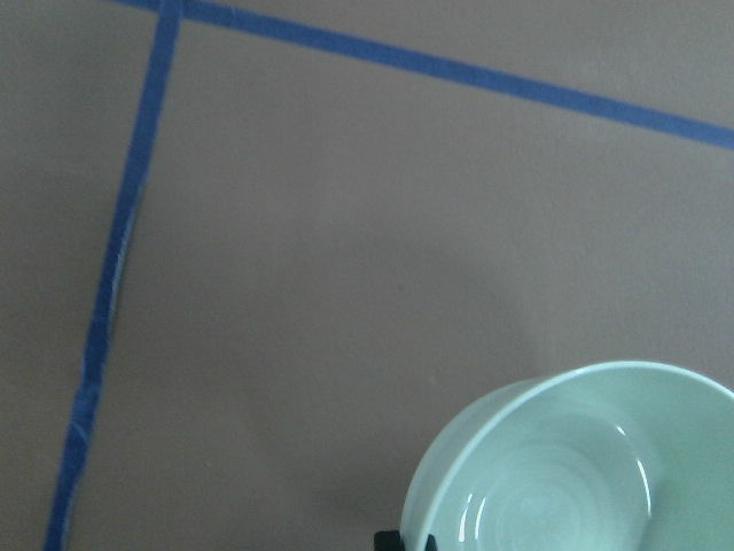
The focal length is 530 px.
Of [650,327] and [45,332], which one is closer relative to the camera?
[45,332]

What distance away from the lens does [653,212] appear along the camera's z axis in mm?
251

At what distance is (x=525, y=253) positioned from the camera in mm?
242

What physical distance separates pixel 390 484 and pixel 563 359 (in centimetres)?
9.4

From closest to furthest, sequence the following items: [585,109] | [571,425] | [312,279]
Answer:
[571,425]
[312,279]
[585,109]

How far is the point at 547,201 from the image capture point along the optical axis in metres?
0.246

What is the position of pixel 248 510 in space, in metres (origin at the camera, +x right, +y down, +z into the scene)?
(-0.049, 0.095, 0.218)

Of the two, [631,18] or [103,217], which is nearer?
[103,217]

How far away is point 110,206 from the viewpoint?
0.225 meters

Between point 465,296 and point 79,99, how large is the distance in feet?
0.615

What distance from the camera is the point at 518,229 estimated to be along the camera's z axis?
243mm

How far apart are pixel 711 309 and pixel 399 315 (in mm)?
148

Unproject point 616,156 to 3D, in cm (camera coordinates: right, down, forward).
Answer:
(11.7, -5.8, 25.2)

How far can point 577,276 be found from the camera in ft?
0.800

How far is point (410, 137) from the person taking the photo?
24.2 cm

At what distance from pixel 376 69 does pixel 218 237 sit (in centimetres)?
10.4

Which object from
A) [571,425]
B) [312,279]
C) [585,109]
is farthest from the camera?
[585,109]

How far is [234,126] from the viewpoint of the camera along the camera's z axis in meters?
0.234

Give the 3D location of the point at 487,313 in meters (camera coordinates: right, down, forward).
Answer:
(0.054, 0.016, 0.238)

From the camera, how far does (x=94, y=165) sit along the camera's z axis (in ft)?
0.742

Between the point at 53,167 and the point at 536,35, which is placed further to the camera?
the point at 536,35

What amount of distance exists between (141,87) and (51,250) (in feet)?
0.260

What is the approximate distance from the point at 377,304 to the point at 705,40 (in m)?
0.210
